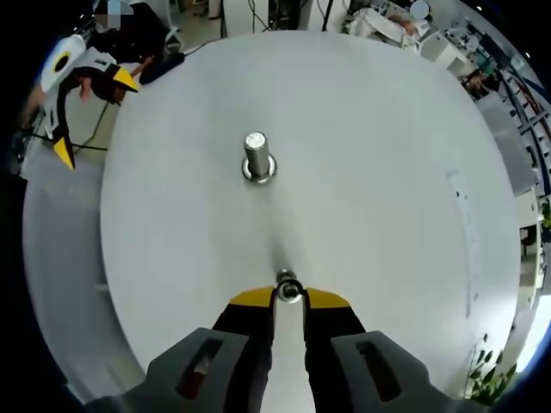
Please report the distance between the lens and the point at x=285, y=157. 8.0 in.
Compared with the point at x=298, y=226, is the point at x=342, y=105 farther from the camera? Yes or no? Yes.
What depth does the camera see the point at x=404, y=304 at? 6.8 in.
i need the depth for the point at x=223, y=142 8.0 in.
